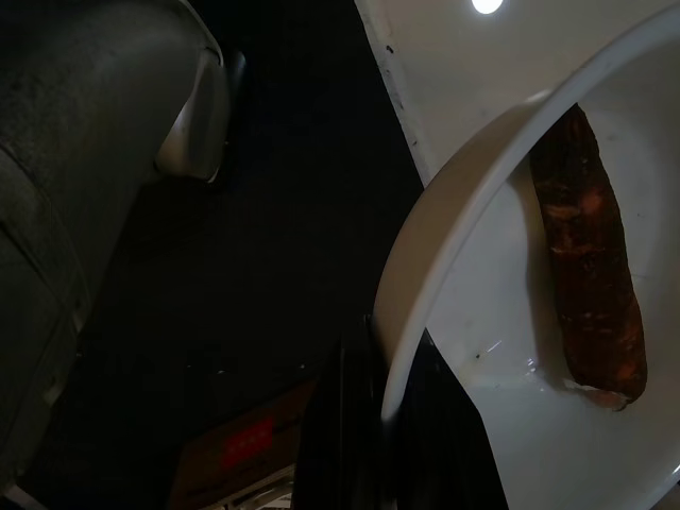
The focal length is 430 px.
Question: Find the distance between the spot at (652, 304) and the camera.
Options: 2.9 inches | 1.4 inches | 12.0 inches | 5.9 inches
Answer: 5.9 inches

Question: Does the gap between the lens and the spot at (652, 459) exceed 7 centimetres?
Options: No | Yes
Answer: Yes

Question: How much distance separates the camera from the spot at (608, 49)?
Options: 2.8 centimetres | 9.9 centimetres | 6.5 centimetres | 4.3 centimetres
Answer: 6.5 centimetres

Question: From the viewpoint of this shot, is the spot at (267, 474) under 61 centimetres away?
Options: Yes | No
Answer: Yes

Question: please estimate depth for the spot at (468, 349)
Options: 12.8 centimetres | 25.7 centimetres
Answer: 12.8 centimetres

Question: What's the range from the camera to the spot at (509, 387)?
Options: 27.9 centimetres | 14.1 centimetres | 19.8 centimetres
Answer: 14.1 centimetres

